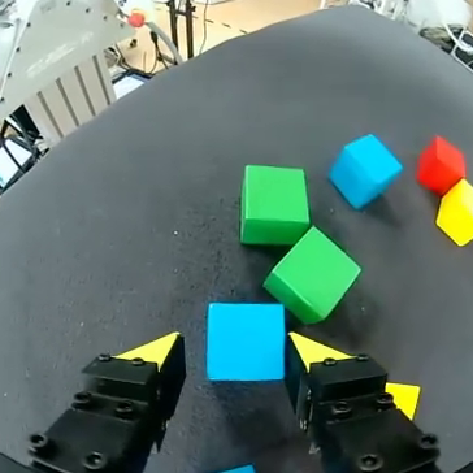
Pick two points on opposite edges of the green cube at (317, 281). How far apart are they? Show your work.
True size ≈ 3.0 cm
Edge pixels: (287, 255), (339, 301)
Size in the image = √((339 − 287)² + (301 − 255)²) = 69 px
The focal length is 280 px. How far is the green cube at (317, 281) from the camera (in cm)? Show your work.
Distance = focal length × true size / size in the image = 280 × 3.0 / 69 = 12.2 cm
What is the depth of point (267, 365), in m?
0.09
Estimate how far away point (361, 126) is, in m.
0.20
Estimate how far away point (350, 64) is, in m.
0.24
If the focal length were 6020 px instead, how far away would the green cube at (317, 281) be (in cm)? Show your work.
Distance = focal length × true size / size in the image = 6020 × 3.0 / 69 = 261.7 cm
